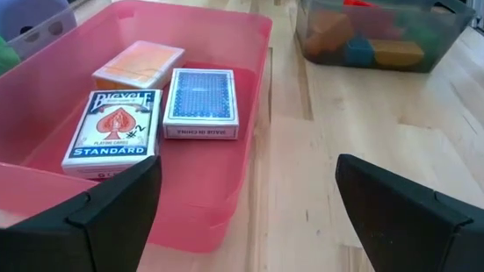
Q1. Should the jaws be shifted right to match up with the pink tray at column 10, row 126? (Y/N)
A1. N

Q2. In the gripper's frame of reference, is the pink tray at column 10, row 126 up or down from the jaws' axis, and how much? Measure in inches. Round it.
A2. 1 in down.

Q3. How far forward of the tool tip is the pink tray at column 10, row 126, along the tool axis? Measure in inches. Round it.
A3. 4 in forward.

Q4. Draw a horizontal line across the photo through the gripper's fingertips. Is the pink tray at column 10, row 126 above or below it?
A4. Above.

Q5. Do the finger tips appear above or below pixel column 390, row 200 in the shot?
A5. Above.

